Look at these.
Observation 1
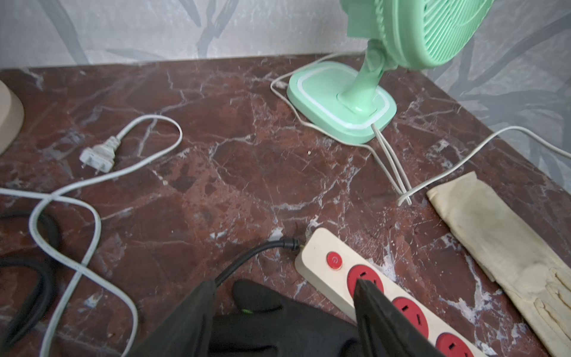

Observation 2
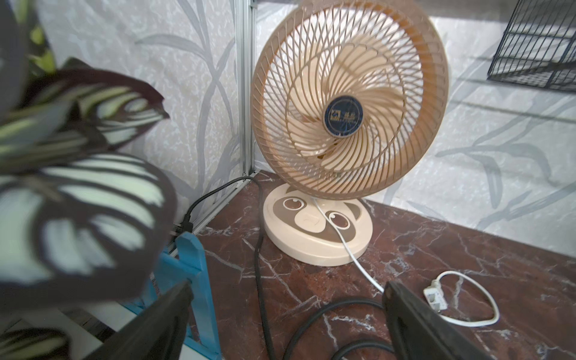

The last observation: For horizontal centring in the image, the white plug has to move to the left.
